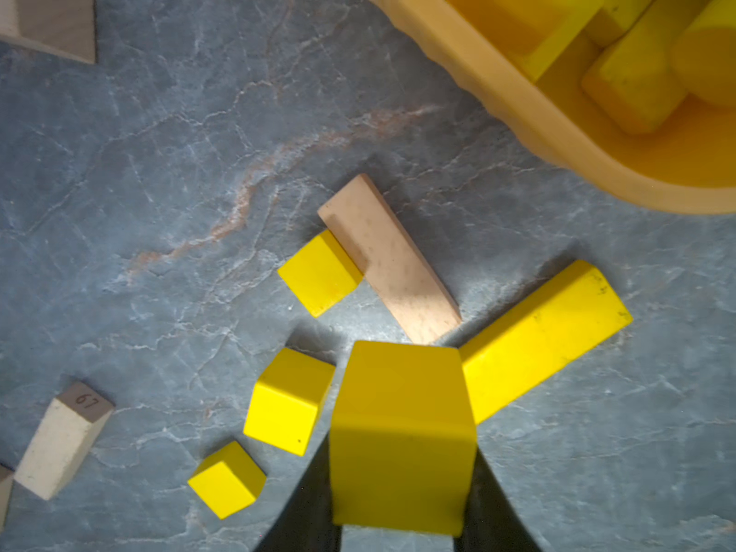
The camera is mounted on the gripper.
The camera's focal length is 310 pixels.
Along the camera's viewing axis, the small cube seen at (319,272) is 12.9 centimetres out.
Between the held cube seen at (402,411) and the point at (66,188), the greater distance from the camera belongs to the point at (66,188).
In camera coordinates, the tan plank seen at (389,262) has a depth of 13.4 centimetres.
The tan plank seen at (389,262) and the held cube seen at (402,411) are 7.2 centimetres apart.
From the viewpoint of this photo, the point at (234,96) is 13.9 centimetres away.
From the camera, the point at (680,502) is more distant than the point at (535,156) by 3.2 centimetres.
